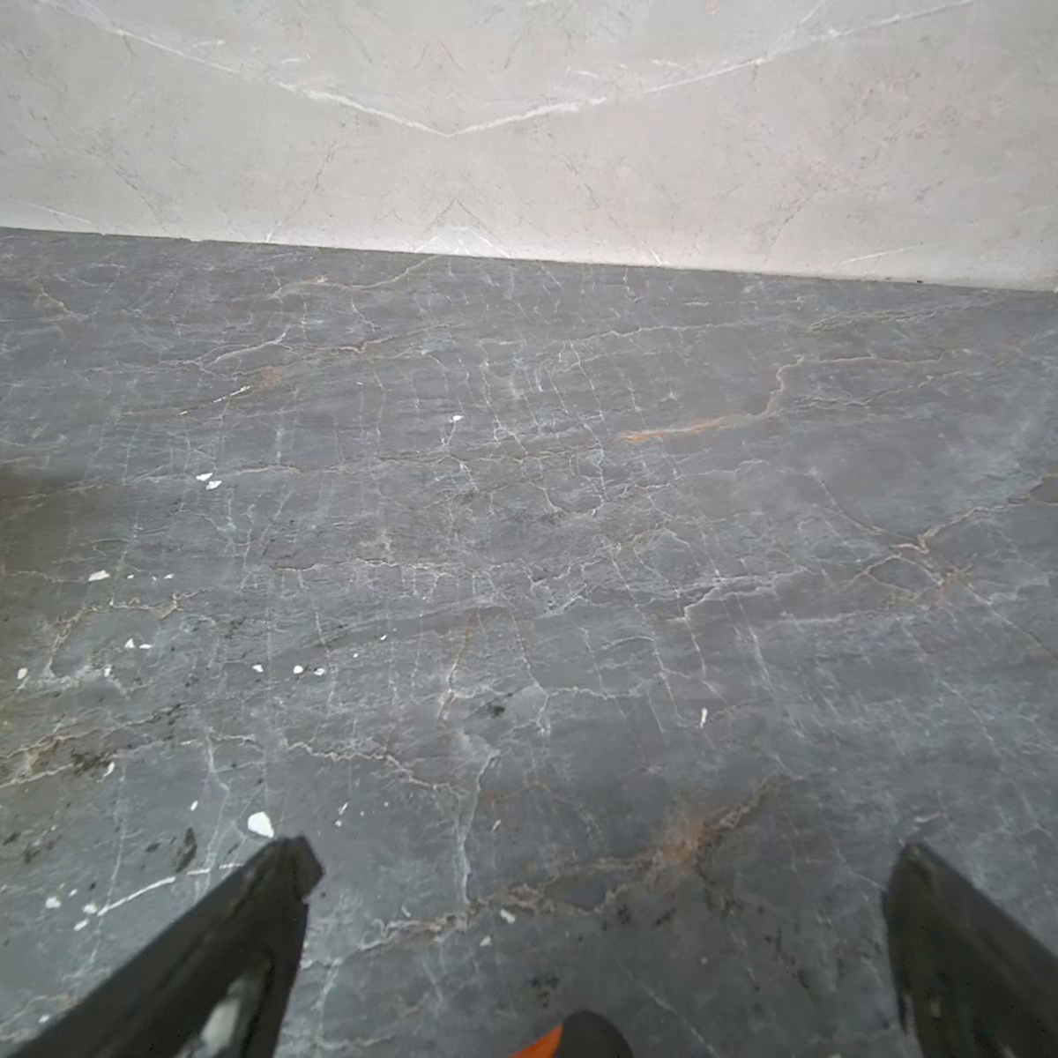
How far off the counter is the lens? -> It's 17.8 centimeters up.
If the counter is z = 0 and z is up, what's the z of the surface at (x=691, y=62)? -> It's 9.8 centimeters up.
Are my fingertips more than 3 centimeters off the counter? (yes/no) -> yes
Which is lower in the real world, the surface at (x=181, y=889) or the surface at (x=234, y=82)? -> It's the surface at (x=181, y=889).
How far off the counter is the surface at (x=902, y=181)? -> Its height is 4.7 centimeters.
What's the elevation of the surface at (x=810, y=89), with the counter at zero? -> It's 8.9 centimeters up.
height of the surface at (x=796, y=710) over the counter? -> Its height is 0.0 centimeters.
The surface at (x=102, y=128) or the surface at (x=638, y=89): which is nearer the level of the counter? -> It's the surface at (x=102, y=128).
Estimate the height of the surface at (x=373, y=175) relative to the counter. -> Its height is 3.5 centimeters.
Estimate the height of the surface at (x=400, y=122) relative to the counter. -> Its height is 6.4 centimeters.
